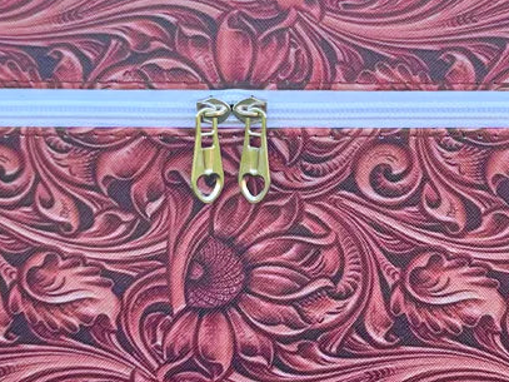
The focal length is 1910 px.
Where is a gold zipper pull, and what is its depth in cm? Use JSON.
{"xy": [254, 149], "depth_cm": 61.8}
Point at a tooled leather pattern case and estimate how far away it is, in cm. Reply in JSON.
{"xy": [229, 289], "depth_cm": 63.2}
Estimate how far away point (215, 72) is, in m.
0.620
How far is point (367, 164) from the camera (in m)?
0.625
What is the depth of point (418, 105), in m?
0.621
